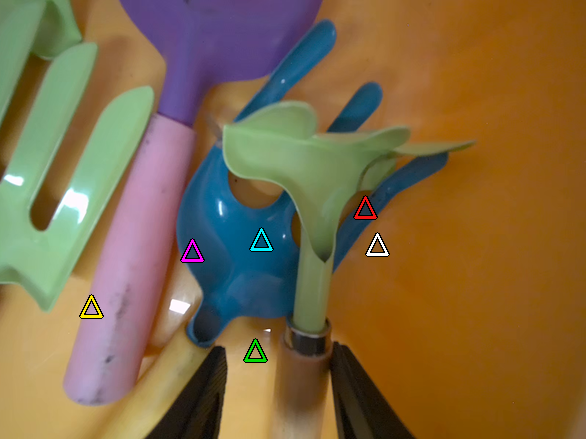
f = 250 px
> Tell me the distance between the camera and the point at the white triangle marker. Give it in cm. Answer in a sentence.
That's 10.9cm.
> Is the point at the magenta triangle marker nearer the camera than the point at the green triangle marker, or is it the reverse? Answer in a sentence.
The point at the magenta triangle marker is nearer the lens.
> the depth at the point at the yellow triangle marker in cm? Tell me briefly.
Estimated at 8.9cm.
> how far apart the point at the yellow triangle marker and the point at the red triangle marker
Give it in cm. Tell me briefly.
About 11.2cm.
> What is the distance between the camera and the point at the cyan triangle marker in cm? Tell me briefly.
Estimated at 10.3cm.
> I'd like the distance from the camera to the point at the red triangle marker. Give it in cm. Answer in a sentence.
I'd say 10.3cm.
